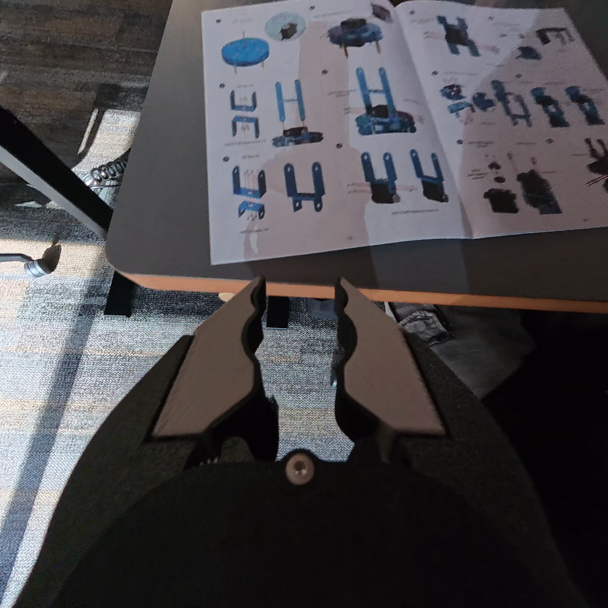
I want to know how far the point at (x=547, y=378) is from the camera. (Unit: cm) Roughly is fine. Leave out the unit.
30
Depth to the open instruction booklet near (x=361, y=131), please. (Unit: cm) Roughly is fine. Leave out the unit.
22
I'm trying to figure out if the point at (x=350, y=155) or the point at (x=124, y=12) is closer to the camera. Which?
point at (x=350, y=155)
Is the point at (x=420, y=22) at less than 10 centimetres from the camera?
nope
